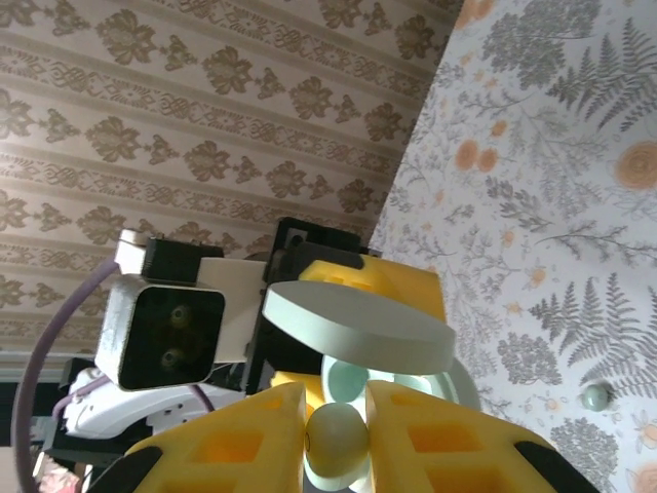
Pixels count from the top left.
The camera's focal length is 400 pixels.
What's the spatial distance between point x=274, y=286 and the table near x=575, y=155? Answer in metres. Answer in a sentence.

The distance is about 0.382 m.

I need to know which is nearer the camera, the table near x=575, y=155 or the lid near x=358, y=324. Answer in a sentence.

The closer one is the lid.

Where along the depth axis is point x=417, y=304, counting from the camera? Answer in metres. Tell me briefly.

Looks like 0.141 m.

